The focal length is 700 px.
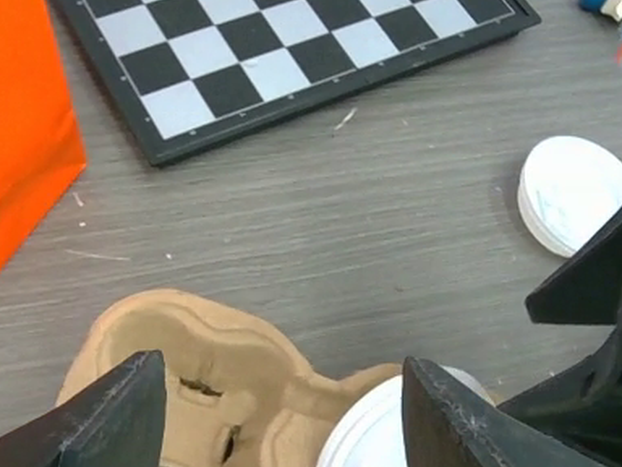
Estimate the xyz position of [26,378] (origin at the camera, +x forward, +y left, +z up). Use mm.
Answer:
(368, 154, -78)

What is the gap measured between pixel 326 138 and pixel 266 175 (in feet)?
0.172

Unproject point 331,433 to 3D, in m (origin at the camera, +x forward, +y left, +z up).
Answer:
(0.281, -0.008, -0.082)

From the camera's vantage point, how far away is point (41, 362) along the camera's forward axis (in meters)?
0.374

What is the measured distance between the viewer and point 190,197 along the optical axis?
44.0 centimetres

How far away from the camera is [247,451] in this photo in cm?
30.8

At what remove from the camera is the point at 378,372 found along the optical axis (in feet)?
1.037

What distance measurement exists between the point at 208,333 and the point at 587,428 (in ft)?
0.543

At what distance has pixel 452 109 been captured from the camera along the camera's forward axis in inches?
20.09

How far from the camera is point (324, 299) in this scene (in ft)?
1.377

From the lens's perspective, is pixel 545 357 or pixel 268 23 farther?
pixel 268 23

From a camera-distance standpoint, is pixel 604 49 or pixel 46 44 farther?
pixel 604 49

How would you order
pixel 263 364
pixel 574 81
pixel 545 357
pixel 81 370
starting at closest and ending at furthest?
pixel 81 370, pixel 263 364, pixel 545 357, pixel 574 81

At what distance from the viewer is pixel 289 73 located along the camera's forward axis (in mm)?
475

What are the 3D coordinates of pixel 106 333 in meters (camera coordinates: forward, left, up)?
(0.303, 0.090, -0.044)

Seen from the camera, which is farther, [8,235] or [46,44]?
[8,235]

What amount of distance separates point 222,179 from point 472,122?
0.606 ft

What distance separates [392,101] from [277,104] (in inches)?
3.59

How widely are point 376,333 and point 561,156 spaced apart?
0.184 metres

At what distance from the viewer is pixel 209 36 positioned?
0.480 meters

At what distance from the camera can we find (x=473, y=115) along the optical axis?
510mm

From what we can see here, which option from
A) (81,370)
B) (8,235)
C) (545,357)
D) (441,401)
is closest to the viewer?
(441,401)

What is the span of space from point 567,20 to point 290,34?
0.236 metres
